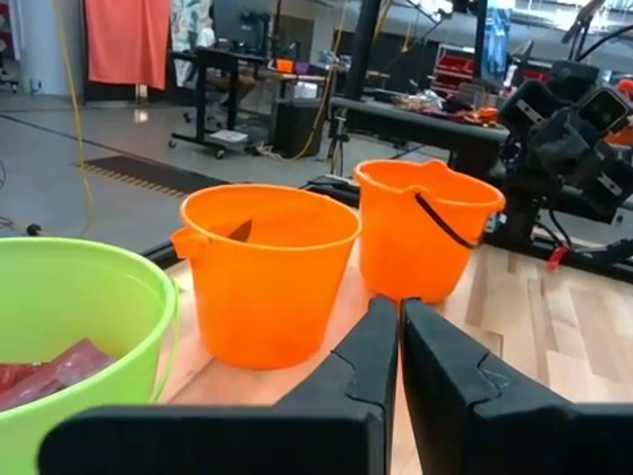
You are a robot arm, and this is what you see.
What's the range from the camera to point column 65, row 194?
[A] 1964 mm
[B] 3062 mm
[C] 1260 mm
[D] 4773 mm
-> [B]
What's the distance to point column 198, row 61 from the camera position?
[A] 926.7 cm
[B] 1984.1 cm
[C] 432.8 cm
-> [C]
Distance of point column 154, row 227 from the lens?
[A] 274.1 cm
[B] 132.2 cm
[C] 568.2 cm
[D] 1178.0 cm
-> [A]
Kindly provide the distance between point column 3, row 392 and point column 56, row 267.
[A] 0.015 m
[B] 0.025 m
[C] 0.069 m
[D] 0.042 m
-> [C]
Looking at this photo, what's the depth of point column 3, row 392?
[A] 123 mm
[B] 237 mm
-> [B]
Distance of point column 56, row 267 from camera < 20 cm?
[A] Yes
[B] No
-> [B]
